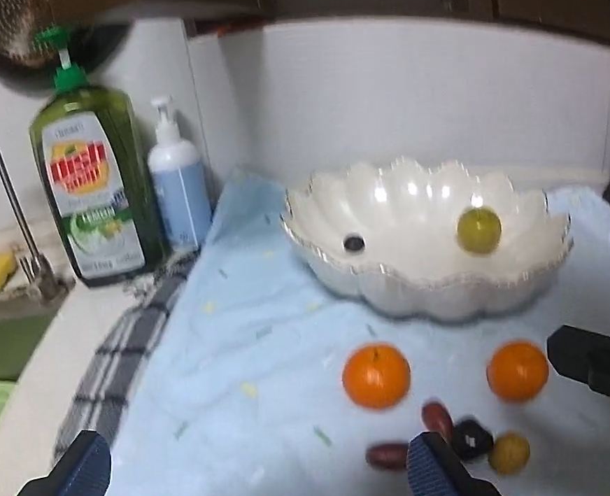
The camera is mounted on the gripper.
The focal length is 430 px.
### Distance of the point at 587,74 from the lens, in metres? No need to be exact.
0.49m.

### Where along the depth axis is the blue pump bottle seen at 180,180, counting from the camera, in metres? No need to be exact.
0.45m.

### The point at 189,252 or the green dish soap bottle seen at 91,187, farther from camera?
The point at 189,252.

### Give me the range from the camera to the small dark berry seen at 355,243. Answer in metres. No need to be exact.
0.45m.

### If you measured straight from the blue pump bottle seen at 180,180 to the point at 590,311 with a ruler, what would you get, in metres? No need to be exact.
0.44m.

